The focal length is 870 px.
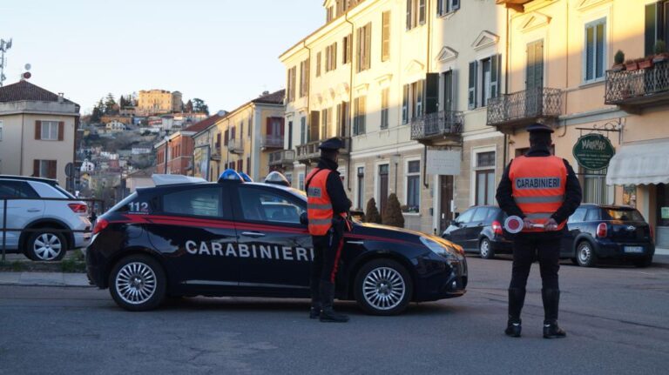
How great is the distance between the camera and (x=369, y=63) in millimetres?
43031

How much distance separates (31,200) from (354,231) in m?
8.92

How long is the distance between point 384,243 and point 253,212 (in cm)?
152

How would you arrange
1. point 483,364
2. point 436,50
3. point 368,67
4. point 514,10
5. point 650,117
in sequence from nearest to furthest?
point 483,364 → point 650,117 → point 514,10 → point 436,50 → point 368,67

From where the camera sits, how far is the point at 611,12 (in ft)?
82.4

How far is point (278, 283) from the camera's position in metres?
9.59

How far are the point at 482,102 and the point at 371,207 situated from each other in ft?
29.5

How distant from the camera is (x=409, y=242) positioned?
9.57 m

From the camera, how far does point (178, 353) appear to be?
7.13m

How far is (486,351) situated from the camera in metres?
7.35

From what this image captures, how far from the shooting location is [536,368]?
21.8ft

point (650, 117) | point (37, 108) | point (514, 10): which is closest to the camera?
point (650, 117)

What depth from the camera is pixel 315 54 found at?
5175cm

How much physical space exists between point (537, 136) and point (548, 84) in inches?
822

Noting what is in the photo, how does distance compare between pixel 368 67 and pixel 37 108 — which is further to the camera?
pixel 37 108

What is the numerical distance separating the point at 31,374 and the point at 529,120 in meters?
23.8

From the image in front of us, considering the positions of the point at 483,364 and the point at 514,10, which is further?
the point at 514,10

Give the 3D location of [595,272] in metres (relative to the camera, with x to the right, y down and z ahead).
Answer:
(5.50, 1.80, 18.30)

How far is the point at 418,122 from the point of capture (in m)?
35.5

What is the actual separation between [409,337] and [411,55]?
31028 millimetres

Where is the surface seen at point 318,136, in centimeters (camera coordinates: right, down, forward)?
(-94, -300, 5066)

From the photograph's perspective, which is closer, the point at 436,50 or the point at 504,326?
the point at 504,326

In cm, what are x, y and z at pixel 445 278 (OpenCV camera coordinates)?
(122, 101, 955)
